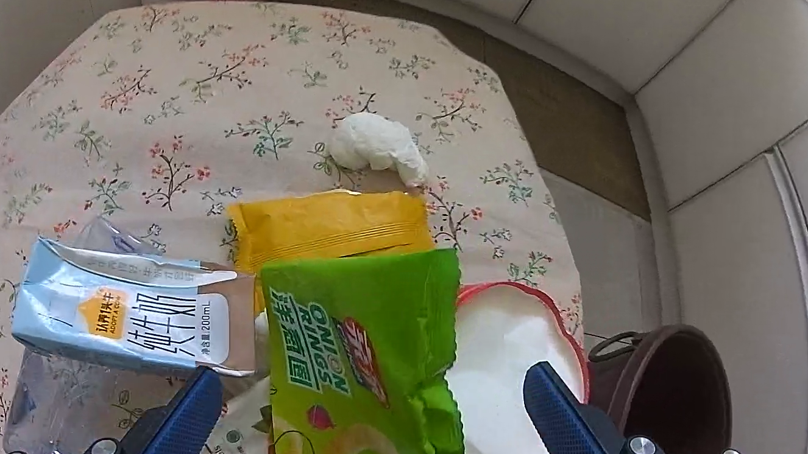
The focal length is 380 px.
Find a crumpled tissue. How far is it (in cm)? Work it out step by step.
Location: (378, 146)
Endpoints: (333, 133), (425, 160)
Apparent size = sqrt((425 - 333)^2 + (160 - 133)^2) = 96 px
True size ≈ 7.0 cm
Depth = focal length * true size / apparent size = 380 * 7.0 / 96 = 27.7 cm
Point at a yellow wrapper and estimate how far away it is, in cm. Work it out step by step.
Location: (332, 229)
Endpoints: (236, 239), (427, 214)
Apparent size = sqrt((427 - 236)^2 + (239 - 214)^2) = 193 px
True size ≈ 12.4 cm
Depth = focal length * true size / apparent size = 380 * 12.4 / 193 = 24.4 cm
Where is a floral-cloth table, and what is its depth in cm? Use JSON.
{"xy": [234, 76], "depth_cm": 26.8}
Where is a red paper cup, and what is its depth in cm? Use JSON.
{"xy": [509, 381], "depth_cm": 15.3}
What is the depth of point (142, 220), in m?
0.215
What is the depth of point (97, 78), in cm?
24.0
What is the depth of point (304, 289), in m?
0.138
